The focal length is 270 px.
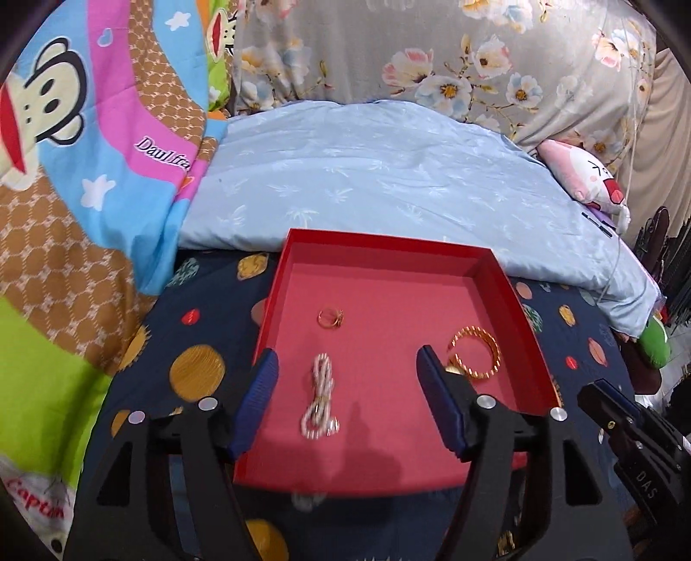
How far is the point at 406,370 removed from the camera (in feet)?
0.740

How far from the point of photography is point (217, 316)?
0.246 meters

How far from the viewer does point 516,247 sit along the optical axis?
0.333 meters

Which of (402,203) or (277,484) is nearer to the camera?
(277,484)

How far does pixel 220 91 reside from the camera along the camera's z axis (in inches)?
22.88

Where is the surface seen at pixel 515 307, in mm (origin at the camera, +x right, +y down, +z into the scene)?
(176, 28, 234)

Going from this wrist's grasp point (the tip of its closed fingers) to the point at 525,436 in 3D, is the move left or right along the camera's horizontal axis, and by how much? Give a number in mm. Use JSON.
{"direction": "right", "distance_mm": 56}

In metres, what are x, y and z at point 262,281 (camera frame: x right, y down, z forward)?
(-0.093, 0.001, 0.286)

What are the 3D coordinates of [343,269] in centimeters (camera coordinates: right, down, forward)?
(-0.2, -1.2, 30.6)

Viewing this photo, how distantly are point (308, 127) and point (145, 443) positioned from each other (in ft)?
2.426

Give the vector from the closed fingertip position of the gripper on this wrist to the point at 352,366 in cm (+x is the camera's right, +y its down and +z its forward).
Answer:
(0.6, 4.1, 9.4)

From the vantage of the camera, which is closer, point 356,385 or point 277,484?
point 277,484

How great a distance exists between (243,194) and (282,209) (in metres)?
0.072

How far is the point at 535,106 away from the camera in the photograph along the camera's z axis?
68.9 centimetres

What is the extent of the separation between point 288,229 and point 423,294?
17.2 centimetres

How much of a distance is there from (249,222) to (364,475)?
0.289 meters

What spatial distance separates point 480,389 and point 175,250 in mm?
376

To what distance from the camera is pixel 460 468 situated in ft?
0.525

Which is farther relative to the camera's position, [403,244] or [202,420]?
[403,244]

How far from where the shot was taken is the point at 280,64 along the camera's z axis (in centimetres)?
71.2

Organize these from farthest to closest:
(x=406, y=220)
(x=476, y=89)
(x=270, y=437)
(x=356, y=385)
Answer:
(x=476, y=89)
(x=406, y=220)
(x=356, y=385)
(x=270, y=437)

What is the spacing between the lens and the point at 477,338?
25.5 centimetres

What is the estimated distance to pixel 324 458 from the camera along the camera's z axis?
0.164 meters

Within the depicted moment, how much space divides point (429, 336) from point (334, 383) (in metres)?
0.109

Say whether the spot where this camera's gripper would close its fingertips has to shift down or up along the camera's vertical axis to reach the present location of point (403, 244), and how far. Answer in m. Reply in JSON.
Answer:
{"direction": "up", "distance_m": 0.075}

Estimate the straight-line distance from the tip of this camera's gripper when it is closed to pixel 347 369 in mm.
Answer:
101

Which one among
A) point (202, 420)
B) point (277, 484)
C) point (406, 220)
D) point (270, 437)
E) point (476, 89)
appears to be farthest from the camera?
point (476, 89)
